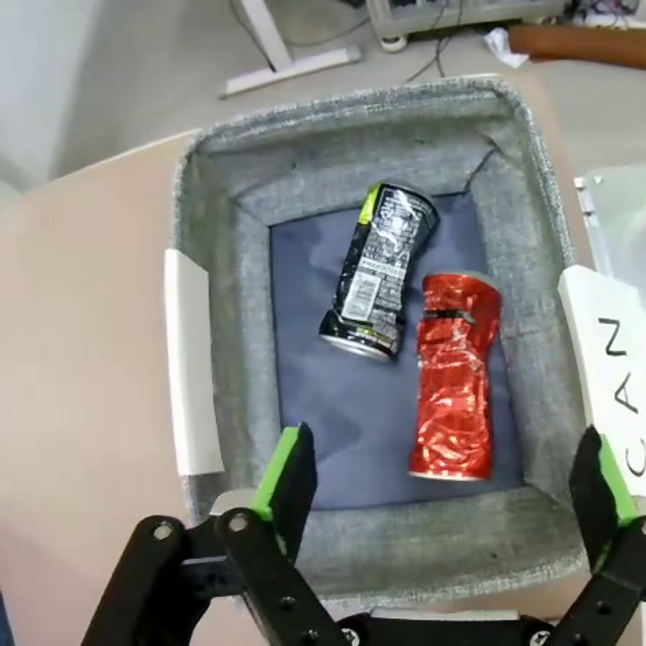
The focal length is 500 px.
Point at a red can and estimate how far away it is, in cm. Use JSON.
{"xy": [459, 321], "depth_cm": 30.1}
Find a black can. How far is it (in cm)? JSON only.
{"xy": [362, 324], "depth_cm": 31.0}
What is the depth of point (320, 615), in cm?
7.6
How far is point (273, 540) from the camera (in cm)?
9.5
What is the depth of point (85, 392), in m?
0.343
